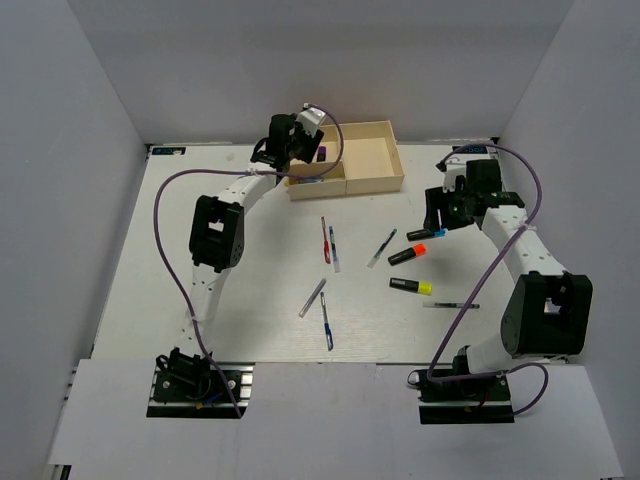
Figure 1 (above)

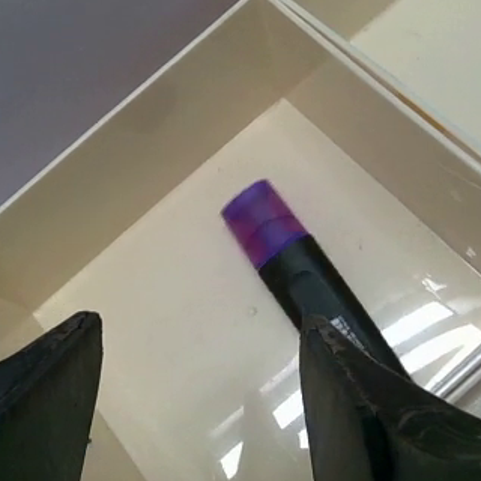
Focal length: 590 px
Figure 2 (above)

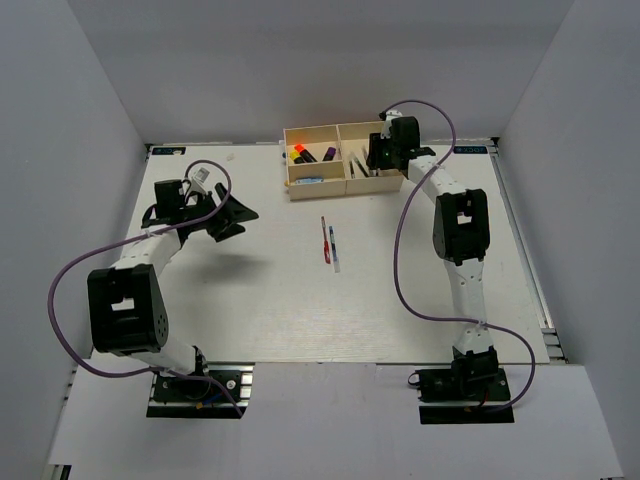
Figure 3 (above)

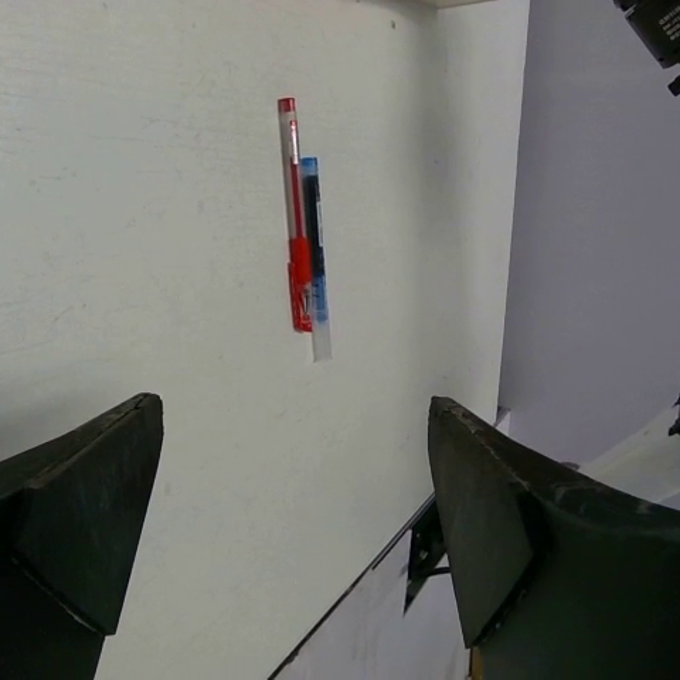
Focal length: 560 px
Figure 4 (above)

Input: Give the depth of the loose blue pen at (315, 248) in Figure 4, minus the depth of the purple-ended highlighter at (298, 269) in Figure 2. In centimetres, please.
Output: 14.0 cm
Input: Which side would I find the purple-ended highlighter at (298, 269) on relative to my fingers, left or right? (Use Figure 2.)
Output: right
